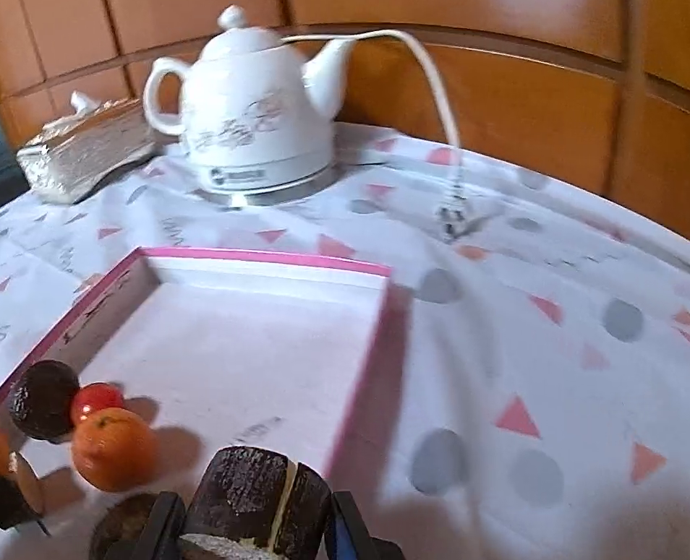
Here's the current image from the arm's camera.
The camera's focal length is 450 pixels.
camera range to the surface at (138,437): 6.4 inches
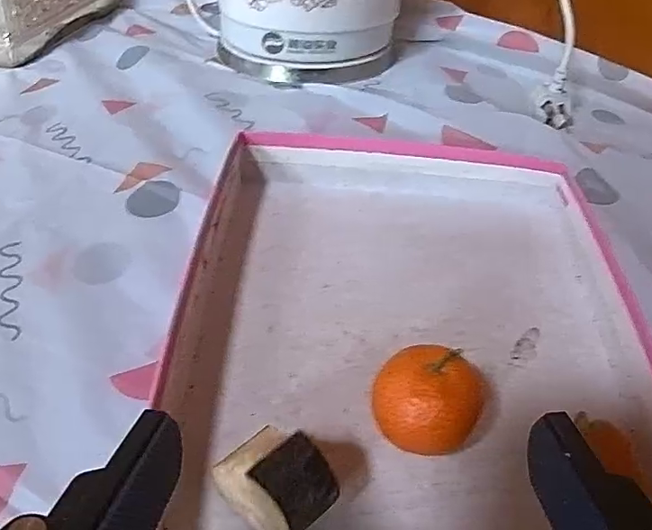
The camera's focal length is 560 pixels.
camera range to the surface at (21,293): 9.3 inches
